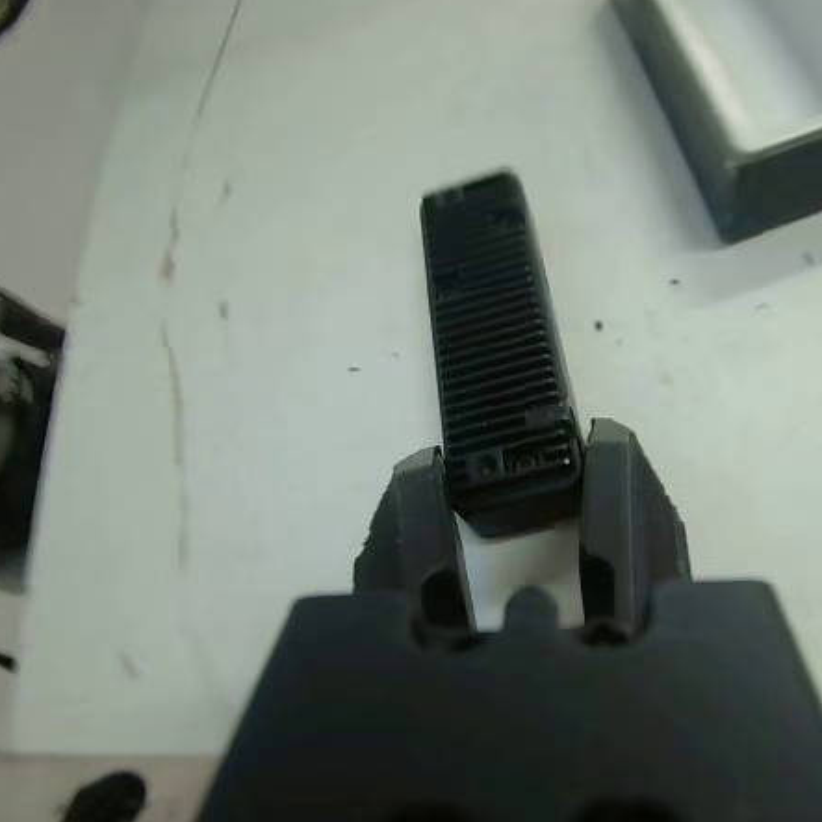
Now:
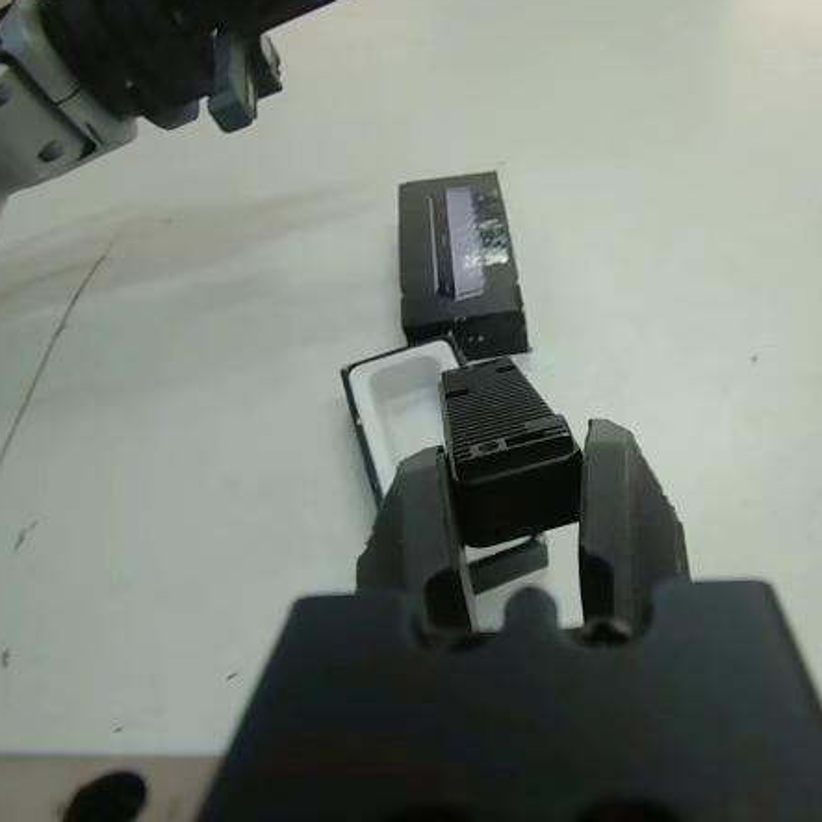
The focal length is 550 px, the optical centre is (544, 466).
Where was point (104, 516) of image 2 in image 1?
[313, 167]
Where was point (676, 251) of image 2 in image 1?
out of view
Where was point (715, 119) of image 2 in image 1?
out of view
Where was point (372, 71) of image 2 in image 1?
out of view
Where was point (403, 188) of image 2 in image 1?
out of view
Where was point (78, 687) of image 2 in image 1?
[305, 336]
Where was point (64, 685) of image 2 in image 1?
[289, 334]
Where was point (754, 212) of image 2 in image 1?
out of view
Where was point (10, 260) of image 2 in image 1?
out of view
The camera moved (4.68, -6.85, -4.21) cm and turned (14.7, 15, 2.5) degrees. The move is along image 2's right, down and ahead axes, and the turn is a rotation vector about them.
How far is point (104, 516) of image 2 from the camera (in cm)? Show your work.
Match in image 1: (313, 167)
Lens distortion: small
Corrected for the turn = (313, 167) rotated by (-14.7, -15, -2.5) degrees = (143, 314)
Parallax in y = 314 - 516 = -202 px
Pixels from centre = 314 - 466 = -152 px
Depth = (focal length × move down - pixels from centre × move ahead) / parallax = (550 × (-6.85) - (-152) × (-4.21)) / (-202) = (-3767.5 - 639.92) / (-202) = -4407.42 / (-202) = 21.8 cm
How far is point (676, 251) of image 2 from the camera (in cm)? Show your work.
Match in image 1: out of view, so can't triangulate
Depth ≈ 29.2 cm
